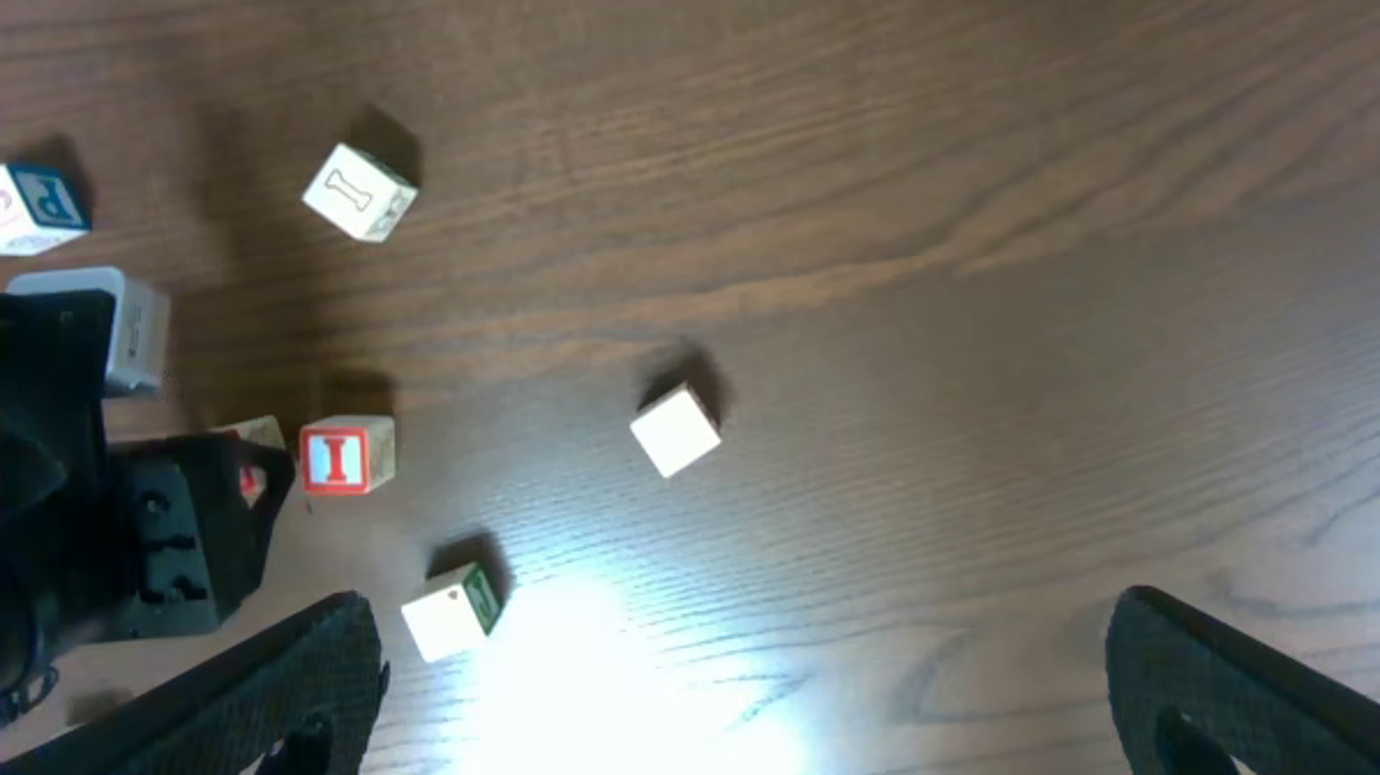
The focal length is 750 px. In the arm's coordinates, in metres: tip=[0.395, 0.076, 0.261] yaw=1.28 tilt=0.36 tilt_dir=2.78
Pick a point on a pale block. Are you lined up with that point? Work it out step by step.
Pale block: pixel (675, 430)
Where the gripper would land: (718, 405)
Offset right in the picture ≈ -0.020 m
Offset up in the picture ≈ -0.008 m
Picture right, in the arm's axes = (cos(yaw), sin(yaw)) = (cos(1.28), sin(1.28)) = (0.287, 0.958)
Picture up, in the arm's axes = (-sin(yaw), cos(yaw)) = (-0.958, 0.287)
Move = offset right × picture right + offset up × picture up = -0.020 × (0.287, 0.958) + (-0.008) × (-0.958, 0.287) = (0.002, -0.021) m
Target = tip + move = (0.395, 0.076) + (0.002, -0.021) = (0.397, 0.055) m
Distance to move = √(0.002² + (-0.021)²) = 0.021 m
Lined up (within 0.02 m)? 0.021 ≥ 0.02, so no
